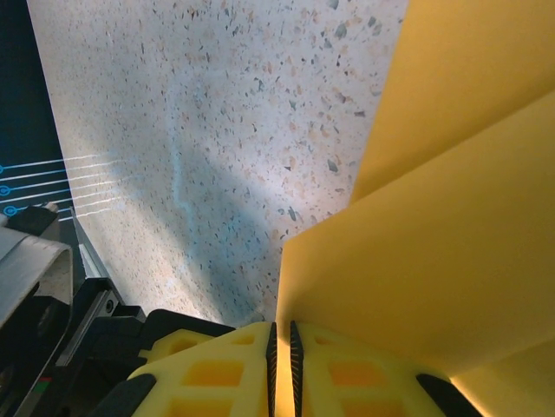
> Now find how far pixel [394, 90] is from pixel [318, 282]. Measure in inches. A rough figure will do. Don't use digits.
Two inches.
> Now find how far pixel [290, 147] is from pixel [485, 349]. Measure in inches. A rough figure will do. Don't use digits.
Three inches.
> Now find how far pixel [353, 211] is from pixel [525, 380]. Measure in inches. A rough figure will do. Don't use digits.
Two inches.
